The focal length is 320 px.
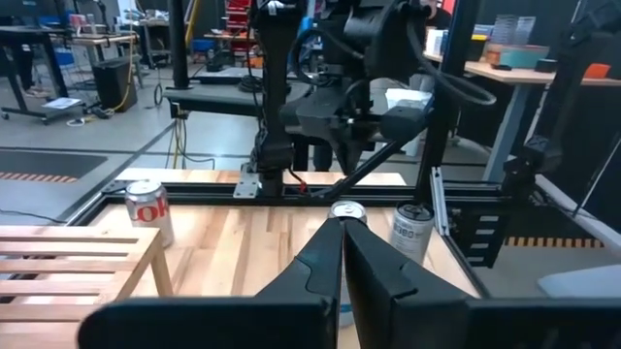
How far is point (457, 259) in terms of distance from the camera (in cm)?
59.3

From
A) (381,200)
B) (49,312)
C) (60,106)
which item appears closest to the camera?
(49,312)

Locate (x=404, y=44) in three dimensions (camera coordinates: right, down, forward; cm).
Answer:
(8.6, -12.7, 29.7)

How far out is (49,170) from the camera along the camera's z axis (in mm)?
2518

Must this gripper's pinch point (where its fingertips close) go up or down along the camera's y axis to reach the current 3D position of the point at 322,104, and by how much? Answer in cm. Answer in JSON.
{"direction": "up", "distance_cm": 10.2}

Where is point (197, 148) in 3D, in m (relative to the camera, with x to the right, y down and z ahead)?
(-1.115, -0.276, 3.021)

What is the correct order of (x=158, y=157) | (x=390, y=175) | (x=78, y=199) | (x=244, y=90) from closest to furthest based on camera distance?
(x=390, y=175) → (x=244, y=90) → (x=78, y=199) → (x=158, y=157)

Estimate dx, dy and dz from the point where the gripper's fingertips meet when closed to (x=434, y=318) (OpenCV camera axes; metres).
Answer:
(0.007, 0.001, -0.066)

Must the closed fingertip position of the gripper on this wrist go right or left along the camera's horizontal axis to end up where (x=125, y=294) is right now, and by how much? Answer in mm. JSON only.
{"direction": "left", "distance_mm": 183}

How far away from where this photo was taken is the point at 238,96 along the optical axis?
1046 mm

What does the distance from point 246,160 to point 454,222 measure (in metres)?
2.30

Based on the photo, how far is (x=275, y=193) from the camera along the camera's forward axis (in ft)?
2.39

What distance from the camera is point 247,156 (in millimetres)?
2918

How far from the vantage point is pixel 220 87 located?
3.734 ft

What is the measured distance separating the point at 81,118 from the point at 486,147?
4488 mm

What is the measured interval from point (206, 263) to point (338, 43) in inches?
16.59

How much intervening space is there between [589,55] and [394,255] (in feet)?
2.35

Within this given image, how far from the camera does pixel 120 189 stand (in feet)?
2.35

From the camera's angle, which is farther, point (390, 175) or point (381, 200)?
point (390, 175)

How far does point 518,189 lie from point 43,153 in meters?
3.54

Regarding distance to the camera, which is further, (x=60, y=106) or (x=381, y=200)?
(x=60, y=106)

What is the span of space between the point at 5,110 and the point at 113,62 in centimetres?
120.8

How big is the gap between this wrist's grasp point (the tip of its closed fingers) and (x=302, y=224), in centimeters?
56.6

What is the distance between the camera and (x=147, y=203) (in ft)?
1.72

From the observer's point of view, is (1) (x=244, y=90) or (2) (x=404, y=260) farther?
(1) (x=244, y=90)

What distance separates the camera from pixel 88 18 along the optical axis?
3.59 m

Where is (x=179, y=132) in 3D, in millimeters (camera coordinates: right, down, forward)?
(-532, -179, 1241)
